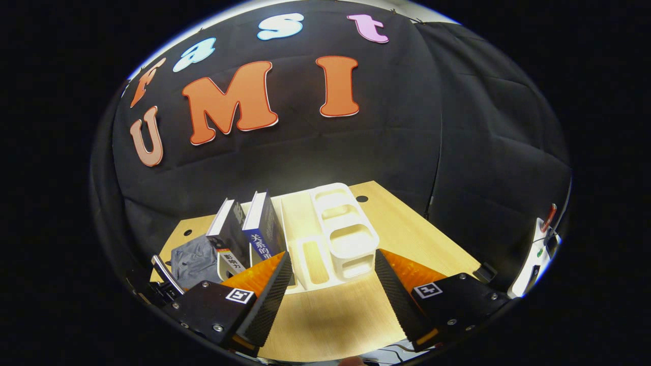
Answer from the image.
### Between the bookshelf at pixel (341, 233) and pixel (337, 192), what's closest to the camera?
the bookshelf at pixel (341, 233)

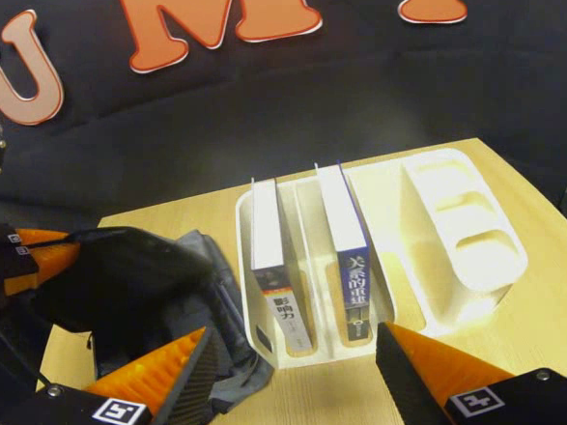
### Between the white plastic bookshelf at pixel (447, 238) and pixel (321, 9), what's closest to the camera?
the white plastic bookshelf at pixel (447, 238)

